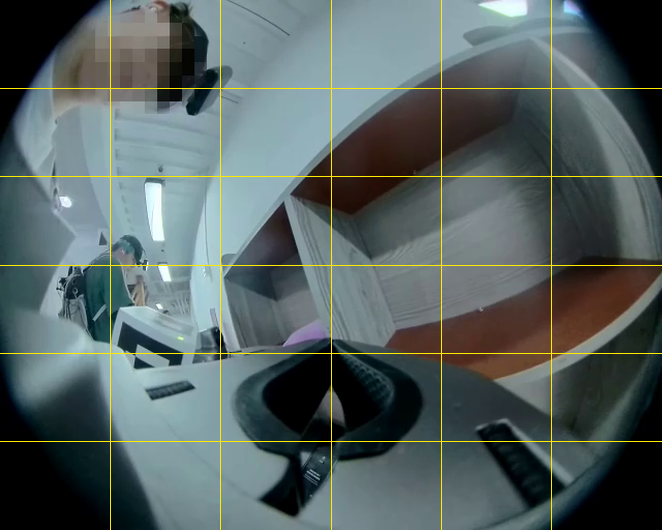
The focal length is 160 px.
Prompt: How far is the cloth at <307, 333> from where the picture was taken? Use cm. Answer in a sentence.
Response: That's 15.5 cm.

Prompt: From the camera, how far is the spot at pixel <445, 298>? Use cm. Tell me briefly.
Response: Looks like 18.3 cm.

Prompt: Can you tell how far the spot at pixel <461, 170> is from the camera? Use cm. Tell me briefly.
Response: Looks like 15.8 cm.

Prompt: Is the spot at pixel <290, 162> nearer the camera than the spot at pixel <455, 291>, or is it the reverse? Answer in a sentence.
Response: That would be the spot at pixel <455, 291>.

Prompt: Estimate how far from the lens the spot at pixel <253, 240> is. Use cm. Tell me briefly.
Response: Somewhere near 23.5 cm.

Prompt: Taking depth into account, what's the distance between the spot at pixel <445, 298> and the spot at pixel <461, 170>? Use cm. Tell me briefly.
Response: Best guess: 17.9 cm.

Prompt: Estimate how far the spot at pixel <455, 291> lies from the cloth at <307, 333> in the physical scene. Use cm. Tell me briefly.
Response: Roughly 19.5 cm.

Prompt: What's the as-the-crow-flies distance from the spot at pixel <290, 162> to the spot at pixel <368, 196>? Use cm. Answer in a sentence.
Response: I get 29.1 cm.

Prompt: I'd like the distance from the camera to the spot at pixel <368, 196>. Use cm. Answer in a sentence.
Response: I'd say 22.4 cm.

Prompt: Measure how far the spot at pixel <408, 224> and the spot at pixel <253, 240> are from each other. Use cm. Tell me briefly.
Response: Close to 23.9 cm.

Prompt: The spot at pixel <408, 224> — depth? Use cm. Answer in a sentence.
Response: I'd estimate 21.2 cm.

